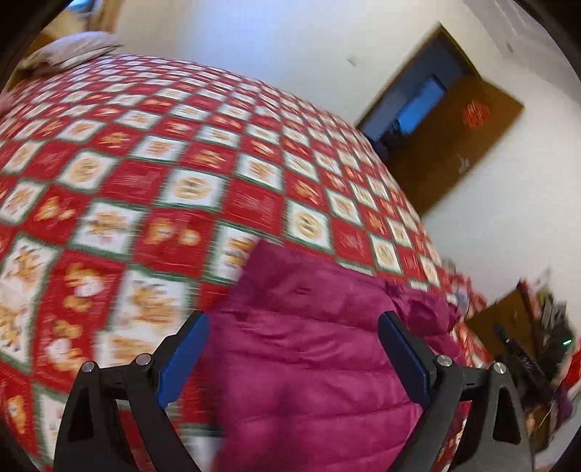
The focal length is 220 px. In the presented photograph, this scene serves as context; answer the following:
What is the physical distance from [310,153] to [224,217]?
404mm

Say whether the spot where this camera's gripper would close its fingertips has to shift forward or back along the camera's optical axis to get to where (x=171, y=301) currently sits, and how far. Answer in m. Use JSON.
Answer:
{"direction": "forward", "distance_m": 0.079}

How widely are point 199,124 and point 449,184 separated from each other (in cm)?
226.9

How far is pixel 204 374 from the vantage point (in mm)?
178

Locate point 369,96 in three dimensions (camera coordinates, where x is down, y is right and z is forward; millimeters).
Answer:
(-1515, 756, 1722)

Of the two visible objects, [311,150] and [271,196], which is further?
[311,150]

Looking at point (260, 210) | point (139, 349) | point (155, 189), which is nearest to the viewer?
point (139, 349)

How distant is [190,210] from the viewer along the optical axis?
11.43 inches

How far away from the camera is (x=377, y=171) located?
0.830m

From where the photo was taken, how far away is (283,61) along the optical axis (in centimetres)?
139.2

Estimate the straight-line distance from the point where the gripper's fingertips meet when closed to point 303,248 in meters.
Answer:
0.234

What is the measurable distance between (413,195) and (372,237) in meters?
2.129

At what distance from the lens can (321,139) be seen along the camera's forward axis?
73.7cm

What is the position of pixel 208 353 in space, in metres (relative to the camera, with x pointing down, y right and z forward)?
(0.099, -0.081, 0.187)

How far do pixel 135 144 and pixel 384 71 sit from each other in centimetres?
223.7

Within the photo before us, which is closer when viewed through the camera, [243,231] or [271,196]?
[243,231]

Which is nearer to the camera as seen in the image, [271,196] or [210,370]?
[210,370]

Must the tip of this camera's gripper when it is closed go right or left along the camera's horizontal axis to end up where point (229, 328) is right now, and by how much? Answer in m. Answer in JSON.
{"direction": "left", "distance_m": 0.061}

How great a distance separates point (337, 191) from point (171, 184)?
0.386 meters

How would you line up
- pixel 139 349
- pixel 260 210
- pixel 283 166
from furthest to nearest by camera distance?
pixel 283 166 > pixel 260 210 > pixel 139 349

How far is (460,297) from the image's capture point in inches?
52.93

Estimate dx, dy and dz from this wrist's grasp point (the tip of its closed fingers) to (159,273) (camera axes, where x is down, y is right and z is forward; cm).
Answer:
(-0.9, -15.0, 8.9)

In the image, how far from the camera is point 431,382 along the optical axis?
58 mm

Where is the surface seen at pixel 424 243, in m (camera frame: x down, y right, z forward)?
(-0.023, 0.458, 0.682)

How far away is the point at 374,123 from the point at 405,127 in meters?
0.604

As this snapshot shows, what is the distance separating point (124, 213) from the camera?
0.756 feet

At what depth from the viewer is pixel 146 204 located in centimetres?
25.6
